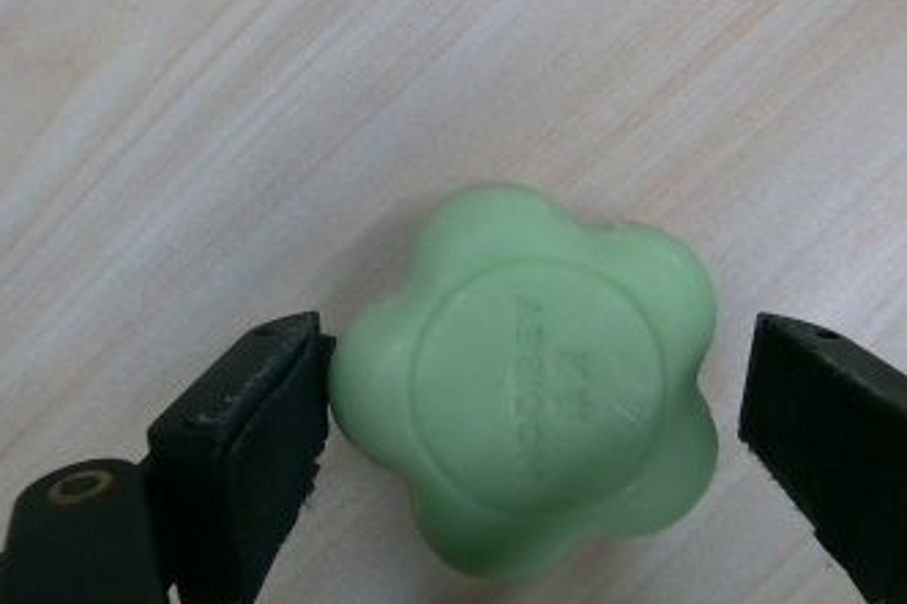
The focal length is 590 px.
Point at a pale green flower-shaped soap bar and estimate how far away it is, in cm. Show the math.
Location: (514, 373)
Opposite edges: (523, 189), (523, 572)
Span in the image = 572 - 189 = 383 px
Real span ≈ 5.9 cm
Distance = focal length · real span / span in the image = 590 · 5.9 / 383 = 9.1 cm
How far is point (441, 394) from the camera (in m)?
0.091
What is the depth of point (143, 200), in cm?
12.3
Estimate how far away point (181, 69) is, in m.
0.123
